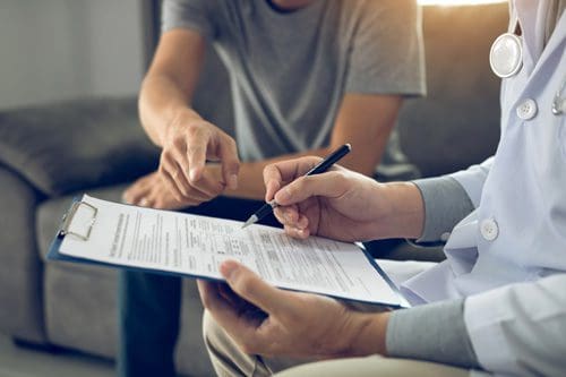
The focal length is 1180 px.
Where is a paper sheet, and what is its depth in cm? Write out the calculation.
Location: (219, 246)
Edges: (73, 225), (402, 300)
Apparent size = sqrt((402 - 73)^2 + (300 - 225)^2) = 337 px
True size ≈ 28.7 cm
Distance = focal length * true size / apparent size = 1180 * 28.7 / 337 = 100.5 cm
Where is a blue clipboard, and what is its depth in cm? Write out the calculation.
Location: (88, 262)
Edges: (54, 238), (408, 302)
Apparent size = sqrt((408 - 54)^2 + (302 - 238)^2) = 360 px
True size ≈ 29.3 cm
Distance = focal length * true size / apparent size = 1180 * 29.3 / 360 = 96.0 cm
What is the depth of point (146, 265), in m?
0.922
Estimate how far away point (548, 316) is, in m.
0.893
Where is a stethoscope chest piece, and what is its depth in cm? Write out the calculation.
Location: (506, 56)
Edges: (503, 77), (509, 33)
Apparent size = sqrt((509 - 503)^2 + (77 - 33)^2) = 44 px
True size ≈ 3.9 cm
Distance = focal length * true size / apparent size = 1180 * 3.9 / 44 = 104.6 cm
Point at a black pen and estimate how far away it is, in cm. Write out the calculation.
Location: (310, 172)
Edges: (242, 228), (349, 145)
Apparent size = sqrt((349 - 242)^2 + (228 - 145)^2) = 135 px
True size ≈ 12.6 cm
Distance = focal length * true size / apparent size = 1180 * 12.6 / 135 = 110.1 cm
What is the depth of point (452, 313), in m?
0.926
